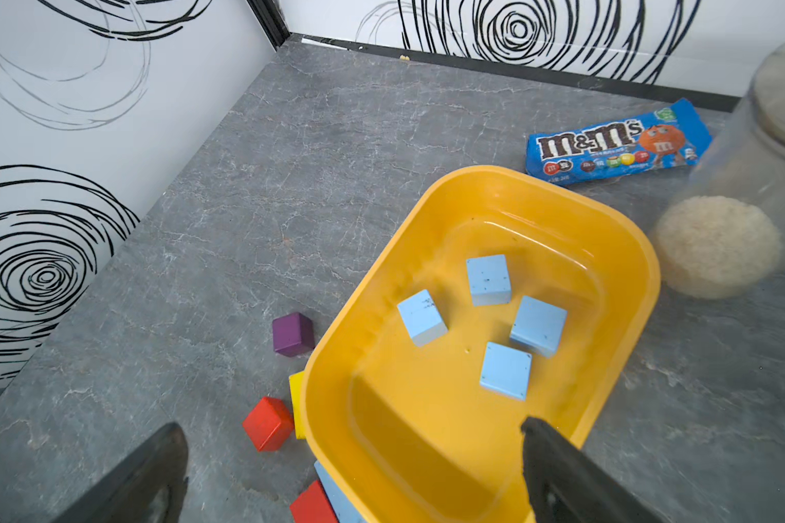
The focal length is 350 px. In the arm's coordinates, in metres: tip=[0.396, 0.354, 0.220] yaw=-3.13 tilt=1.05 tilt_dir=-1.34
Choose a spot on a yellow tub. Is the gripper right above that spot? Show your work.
Yellow tub: pixel (413, 437)
Where the gripper would land: (447, 455)
Error right in the image ≈ -0.025 m
Error up in the image ≈ 0.011 m
Image right, in the arm's axes = (cos(yaw), sin(yaw)) = (cos(-3.13), sin(-3.13)) = (-1.000, -0.012)
Image up, in the arm's axes = (-sin(yaw), cos(yaw)) = (0.012, -1.000)
Move = error right × image right + error up × image up = -0.025 × (-1.000, -0.012) + 0.011 × (0.012, -1.000) = (0.025, -0.011) m
Target = tip + move = (0.396, 0.354) + (0.025, -0.011) = (0.421, 0.343) m
Length of the move = √(0.025² + (-0.011)²) = 0.027 m
Lined up (within 0.02 m)? 0.027 ≥ 0.02, so no
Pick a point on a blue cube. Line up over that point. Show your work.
Blue cube: pixel (485, 268)
Where the gripper would land: (447, 455)
Error right in the image ≈ 0.049 m
Error up in the image ≈ 0.120 m
Image right, in the arm's axes = (cos(yaw), sin(yaw)) = (cos(-3.13), sin(-3.13)) = (-1.000, -0.012)
Image up, in the arm's axes = (-sin(yaw), cos(yaw)) = (0.012, -1.000)
Move = error right × image right + error up × image up = 0.049 × (-1.000, -0.012) + 0.120 × (0.012, -1.000) = (-0.048, -0.121) m
Target = tip + move = (0.396, 0.354) + (-0.048, -0.121) = (0.348, 0.233) m
Length of the move = √((-0.048)² + (-0.121)²) = 0.130 m
Lined up before moving (within 0.02 m)? 0.130 ≥ 0.02, so no
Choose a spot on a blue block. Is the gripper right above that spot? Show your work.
Blue block: pixel (505, 371)
Where the gripper would land: (447, 455)
Error right in the image ≈ 0.051 m
Error up in the image ≈ 0.047 m
Image right, in the arm's axes = (cos(yaw), sin(yaw)) = (cos(-3.13), sin(-3.13)) = (-1.000, -0.012)
Image up, in the arm's axes = (-sin(yaw), cos(yaw)) = (0.012, -1.000)
Move = error right × image right + error up × image up = 0.051 × (-1.000, -0.012) + 0.047 × (0.012, -1.000) = (-0.050, -0.048) m
Target = tip + move = (0.396, 0.354) + (-0.050, -0.048) = (0.346, 0.306) m
Length of the move = √((-0.050)² + (-0.048)²) = 0.069 m
Lined up (within 0.02 m)? 0.069 ≥ 0.02, so no
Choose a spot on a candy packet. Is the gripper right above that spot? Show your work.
Candy packet: pixel (659, 140)
Where the gripper would land: (447, 455)
Error right in the image ≈ 0.208 m
Error up in the image ≈ 0.216 m
Image right, in the arm's axes = (cos(yaw), sin(yaw)) = (cos(-3.13), sin(-3.13)) = (-1.000, -0.012)
Image up, in the arm's axes = (-sin(yaw), cos(yaw)) = (0.012, -1.000)
Move = error right × image right + error up × image up = 0.208 × (-1.000, -0.012) + 0.216 × (0.012, -1.000) = (-0.205, -0.218) m
Target = tip + move = (0.396, 0.354) + (-0.205, -0.218) = (0.191, 0.136) m
Length of the move = √((-0.205)² + (-0.218)²) = 0.299 m
Lined up (within 0.02 m)? 0.299 ≥ 0.02, so no
